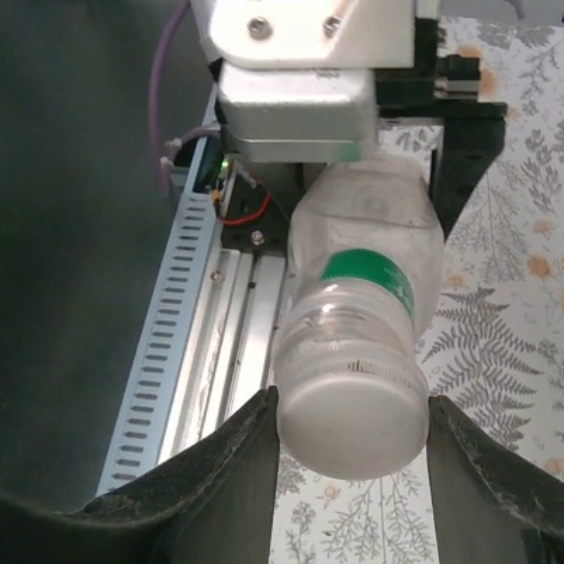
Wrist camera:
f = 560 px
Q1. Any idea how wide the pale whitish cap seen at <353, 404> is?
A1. 3.7 centimetres.

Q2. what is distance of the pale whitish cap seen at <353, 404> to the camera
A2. 13.4 centimetres.

